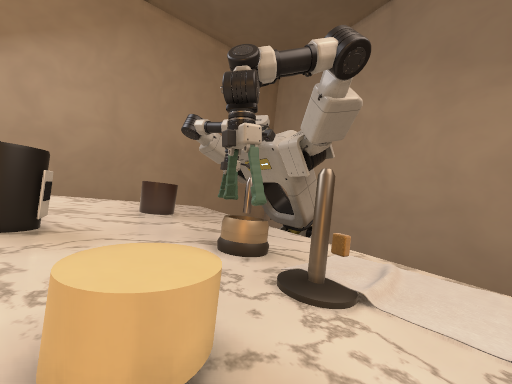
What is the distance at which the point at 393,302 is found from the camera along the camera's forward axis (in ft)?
0.978

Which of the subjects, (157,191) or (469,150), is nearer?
(157,191)

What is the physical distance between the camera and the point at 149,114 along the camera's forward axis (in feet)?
8.038

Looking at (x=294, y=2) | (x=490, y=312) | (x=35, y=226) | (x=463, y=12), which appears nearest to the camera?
(x=490, y=312)

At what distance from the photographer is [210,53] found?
2.821m

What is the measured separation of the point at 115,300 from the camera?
0.097 m

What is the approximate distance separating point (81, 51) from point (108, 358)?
2997 mm

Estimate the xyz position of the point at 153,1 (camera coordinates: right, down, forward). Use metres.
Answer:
(-1.158, -2.152, 2.376)

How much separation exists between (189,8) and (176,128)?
1350mm

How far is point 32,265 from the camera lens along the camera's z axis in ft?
0.944

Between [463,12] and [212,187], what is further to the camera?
[212,187]

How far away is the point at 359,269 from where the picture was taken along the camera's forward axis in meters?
0.440

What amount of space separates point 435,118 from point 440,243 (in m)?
0.969

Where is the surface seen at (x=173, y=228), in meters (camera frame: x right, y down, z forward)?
(-0.263, 0.116, 0.670)

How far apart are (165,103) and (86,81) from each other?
74.8 centimetres

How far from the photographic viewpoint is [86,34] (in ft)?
6.935

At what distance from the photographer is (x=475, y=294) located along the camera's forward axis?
37.0 centimetres

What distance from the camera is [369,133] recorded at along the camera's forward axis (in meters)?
2.095

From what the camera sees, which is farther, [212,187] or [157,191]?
[212,187]

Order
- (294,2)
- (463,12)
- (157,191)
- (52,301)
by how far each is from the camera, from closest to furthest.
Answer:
(52,301) < (157,191) < (463,12) < (294,2)

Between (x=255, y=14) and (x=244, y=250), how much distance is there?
290.0cm

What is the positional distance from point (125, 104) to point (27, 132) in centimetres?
86.8

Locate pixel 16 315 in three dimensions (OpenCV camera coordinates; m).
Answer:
(-0.210, 0.108, 0.185)
